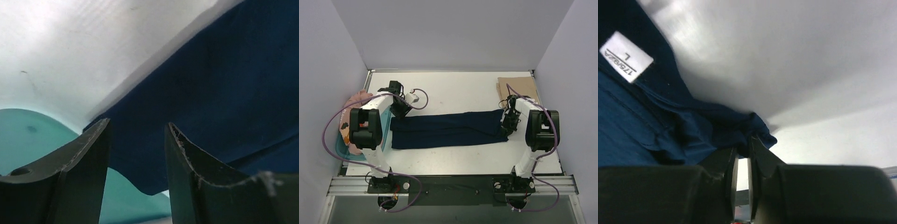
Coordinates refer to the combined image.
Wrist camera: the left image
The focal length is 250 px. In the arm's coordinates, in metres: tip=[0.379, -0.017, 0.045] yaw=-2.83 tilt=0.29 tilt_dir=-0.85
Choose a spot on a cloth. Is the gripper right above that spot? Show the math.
Cloth: at (247, 71)
Where the gripper would land: (143, 97)
Offset right in the picture ≈ 0.064 m
Offset up in the picture ≈ 0.028 m
Picture right, in the arm's axes = (cos(yaw), sin(yaw)) = (cos(-2.83), sin(-2.83)) = (-0.952, -0.307)
Picture up, in the arm's axes = (-sin(yaw), cos(yaw)) = (0.307, -0.952)
Move = offset right * picture right + offset up * picture up = 0.064 * (-0.952, -0.307) + 0.028 * (0.307, -0.952) = (-0.052, -0.046) m
Target = tip + move = (0.379, -0.017) + (-0.052, -0.046) = (0.327, -0.063) m
Distance to move = sqrt((-0.052)^2 + (-0.046)^2) = 0.069 m
Lined up (within 0.02 m)? 0.069 >= 0.02, so no
